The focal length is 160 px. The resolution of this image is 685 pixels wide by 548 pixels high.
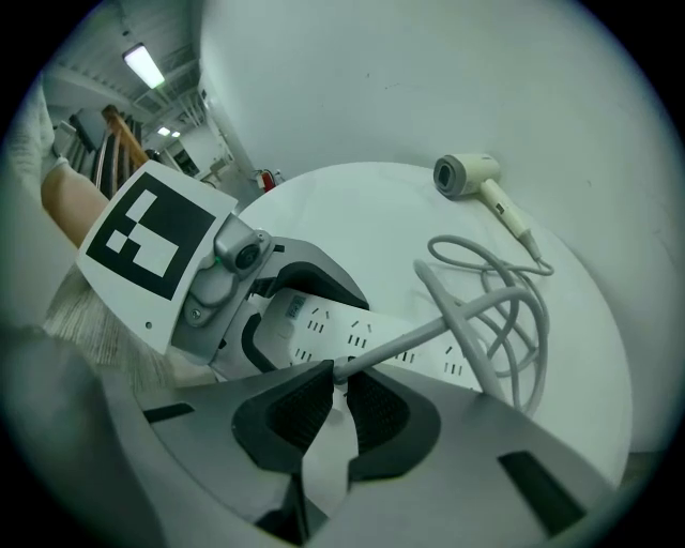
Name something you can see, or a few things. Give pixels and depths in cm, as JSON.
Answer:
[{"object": "white table", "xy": [354, 203], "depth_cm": 28.1}, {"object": "hair dryer", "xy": [468, 173], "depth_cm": 19.4}]

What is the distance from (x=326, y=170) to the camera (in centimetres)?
37.6

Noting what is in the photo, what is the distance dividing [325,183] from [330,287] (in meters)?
0.294

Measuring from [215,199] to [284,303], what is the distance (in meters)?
0.114

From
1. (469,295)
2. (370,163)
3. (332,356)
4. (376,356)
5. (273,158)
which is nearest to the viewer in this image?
(376,356)

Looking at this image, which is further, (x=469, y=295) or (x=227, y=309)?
(x=469, y=295)

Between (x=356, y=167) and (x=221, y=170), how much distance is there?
451.0cm

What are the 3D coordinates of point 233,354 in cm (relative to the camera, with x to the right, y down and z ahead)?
(-7.1, 5.1, 8.7)

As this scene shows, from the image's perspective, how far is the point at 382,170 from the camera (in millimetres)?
329

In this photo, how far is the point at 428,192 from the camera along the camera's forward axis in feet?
0.862

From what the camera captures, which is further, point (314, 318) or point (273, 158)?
point (273, 158)

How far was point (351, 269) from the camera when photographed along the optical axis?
0.213 m

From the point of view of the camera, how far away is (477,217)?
0.704 ft

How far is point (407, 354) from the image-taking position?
12.7 cm

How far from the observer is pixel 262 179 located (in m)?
1.364

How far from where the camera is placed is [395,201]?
0.264m

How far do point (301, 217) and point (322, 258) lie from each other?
181mm

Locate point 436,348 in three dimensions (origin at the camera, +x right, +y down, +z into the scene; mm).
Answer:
(83, 65, 126)
